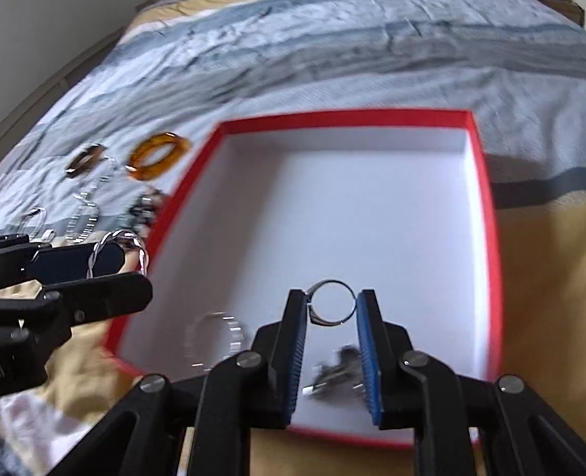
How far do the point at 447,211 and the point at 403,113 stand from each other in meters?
0.08

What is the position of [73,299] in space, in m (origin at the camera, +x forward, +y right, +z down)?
(0.101, -0.086, 0.025)

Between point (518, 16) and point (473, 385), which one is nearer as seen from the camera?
point (473, 385)

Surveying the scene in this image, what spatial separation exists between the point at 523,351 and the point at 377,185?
0.477ft

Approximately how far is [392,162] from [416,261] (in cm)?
8.6

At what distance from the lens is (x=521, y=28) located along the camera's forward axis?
366mm

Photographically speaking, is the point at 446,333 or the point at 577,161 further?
the point at 577,161

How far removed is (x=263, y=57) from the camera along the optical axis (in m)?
0.46

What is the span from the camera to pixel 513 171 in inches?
7.29

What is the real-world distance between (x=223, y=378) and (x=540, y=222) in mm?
195

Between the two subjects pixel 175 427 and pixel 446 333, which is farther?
pixel 446 333

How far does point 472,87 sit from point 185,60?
1.938 feet

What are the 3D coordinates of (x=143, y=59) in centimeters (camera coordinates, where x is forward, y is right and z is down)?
(78.3, -47.5, -52.5)

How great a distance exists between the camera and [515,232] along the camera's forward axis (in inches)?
6.28

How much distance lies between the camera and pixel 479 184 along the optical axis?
15.9cm

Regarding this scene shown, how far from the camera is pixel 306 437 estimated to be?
0.13 meters

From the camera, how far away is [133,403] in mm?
62

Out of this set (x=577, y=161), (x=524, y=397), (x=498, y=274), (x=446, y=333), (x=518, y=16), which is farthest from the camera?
(x=518, y=16)

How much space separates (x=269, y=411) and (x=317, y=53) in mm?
467

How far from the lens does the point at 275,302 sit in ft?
0.61

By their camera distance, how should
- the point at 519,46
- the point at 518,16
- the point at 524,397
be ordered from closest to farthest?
1. the point at 524,397
2. the point at 519,46
3. the point at 518,16

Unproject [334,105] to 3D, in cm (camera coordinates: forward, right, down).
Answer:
(29.5, 3.9, -13.1)

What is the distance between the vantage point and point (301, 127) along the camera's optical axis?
237mm
